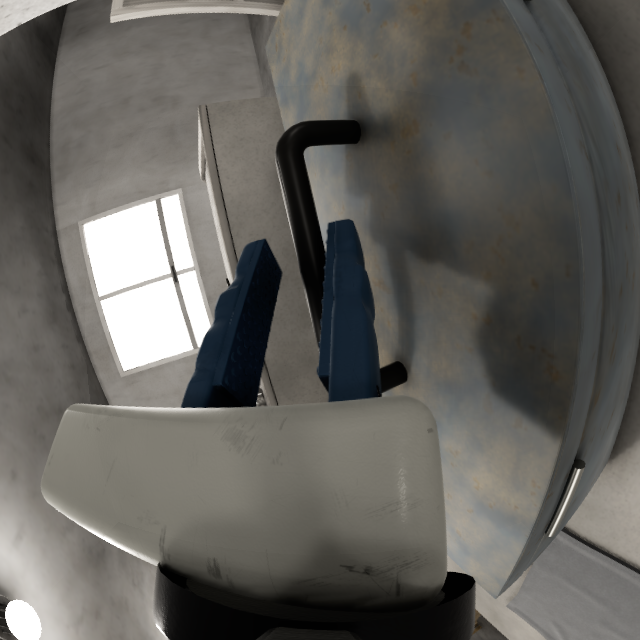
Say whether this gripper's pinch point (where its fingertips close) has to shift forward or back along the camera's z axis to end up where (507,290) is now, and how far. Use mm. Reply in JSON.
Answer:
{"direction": "back", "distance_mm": 56}

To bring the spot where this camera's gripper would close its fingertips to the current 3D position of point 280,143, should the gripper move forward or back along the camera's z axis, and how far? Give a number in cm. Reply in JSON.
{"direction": "back", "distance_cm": 2.7}

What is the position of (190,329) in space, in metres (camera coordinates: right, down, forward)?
(-1.407, 0.103, 3.041)

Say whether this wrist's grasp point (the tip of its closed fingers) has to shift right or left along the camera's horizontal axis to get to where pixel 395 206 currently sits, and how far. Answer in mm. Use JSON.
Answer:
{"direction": "right", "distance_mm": 25}

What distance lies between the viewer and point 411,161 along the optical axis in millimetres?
95

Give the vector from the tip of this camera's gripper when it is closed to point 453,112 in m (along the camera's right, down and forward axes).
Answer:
(0.035, -0.028, -0.063)

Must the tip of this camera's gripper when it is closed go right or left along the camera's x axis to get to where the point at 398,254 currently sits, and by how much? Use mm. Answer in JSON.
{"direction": "right", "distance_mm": 27}

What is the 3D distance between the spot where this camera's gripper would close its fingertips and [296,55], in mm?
132

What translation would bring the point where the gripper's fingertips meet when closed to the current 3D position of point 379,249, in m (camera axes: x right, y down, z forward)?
(0.022, 0.002, 0.002)

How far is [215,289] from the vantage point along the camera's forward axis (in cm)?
309.2

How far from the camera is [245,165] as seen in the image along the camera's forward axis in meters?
0.431

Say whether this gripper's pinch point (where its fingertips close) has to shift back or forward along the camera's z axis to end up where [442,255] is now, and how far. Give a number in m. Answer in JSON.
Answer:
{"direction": "back", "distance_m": 0.034}

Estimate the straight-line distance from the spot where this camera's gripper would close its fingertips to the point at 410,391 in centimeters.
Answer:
8.3

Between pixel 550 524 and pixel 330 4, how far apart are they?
0.272 meters

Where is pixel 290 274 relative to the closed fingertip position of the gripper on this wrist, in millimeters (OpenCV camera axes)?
(-55, -40, 356)

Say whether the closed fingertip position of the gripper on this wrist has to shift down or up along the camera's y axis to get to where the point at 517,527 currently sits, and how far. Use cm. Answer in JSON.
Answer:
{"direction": "down", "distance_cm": 12.2}

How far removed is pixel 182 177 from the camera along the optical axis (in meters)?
2.748

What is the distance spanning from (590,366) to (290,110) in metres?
0.217

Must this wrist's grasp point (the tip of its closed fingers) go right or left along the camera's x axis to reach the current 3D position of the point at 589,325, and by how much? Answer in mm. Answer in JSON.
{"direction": "right", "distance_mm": 69}

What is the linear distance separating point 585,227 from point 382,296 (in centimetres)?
10.0
